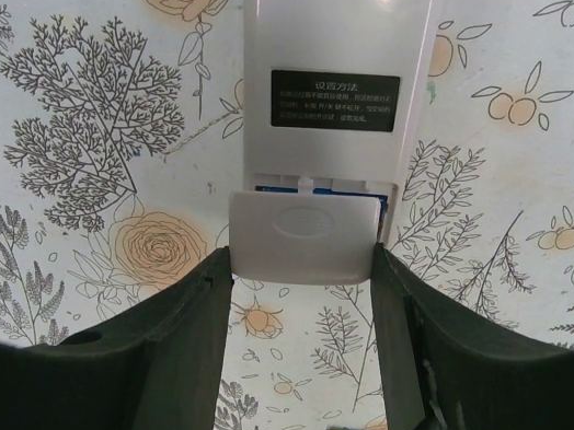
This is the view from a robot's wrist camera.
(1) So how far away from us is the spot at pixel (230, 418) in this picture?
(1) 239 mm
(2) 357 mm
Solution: (1) 239 mm
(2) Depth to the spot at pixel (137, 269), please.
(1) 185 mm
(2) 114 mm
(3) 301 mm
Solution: (1) 185 mm
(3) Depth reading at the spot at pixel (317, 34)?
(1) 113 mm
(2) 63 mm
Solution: (1) 113 mm
